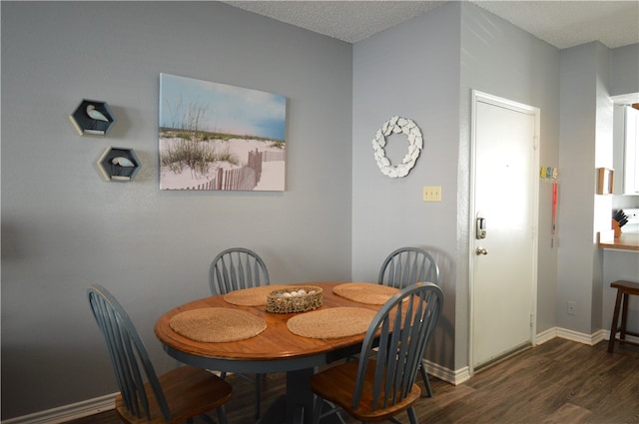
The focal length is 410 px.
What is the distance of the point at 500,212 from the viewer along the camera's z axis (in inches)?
123

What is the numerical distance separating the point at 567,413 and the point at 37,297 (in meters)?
3.06

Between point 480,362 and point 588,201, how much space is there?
1.73m

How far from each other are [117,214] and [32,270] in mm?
510

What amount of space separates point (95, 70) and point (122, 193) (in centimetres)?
72

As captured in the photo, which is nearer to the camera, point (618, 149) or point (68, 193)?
point (68, 193)

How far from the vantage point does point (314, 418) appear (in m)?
1.70

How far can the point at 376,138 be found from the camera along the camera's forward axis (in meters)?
3.29

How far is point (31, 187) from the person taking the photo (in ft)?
7.12

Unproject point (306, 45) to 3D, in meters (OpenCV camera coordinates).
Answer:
(-0.11, -1.33, 3.26)

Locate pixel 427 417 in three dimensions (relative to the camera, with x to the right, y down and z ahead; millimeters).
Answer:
(621, 1178, 2336)

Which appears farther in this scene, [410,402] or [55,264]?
[55,264]

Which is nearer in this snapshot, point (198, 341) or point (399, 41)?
point (198, 341)

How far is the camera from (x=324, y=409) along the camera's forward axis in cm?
231

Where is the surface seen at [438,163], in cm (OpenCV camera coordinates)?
(84, -34, 288)

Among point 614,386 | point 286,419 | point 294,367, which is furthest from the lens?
point 614,386

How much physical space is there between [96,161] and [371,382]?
192 cm

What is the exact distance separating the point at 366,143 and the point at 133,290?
209 centimetres

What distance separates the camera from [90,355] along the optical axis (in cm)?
237

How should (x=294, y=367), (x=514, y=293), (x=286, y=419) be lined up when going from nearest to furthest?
(x=294, y=367) → (x=286, y=419) → (x=514, y=293)

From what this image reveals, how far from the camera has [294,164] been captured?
3.23 m

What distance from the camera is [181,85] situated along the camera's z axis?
2.62 m

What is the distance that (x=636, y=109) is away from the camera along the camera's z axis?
3959mm
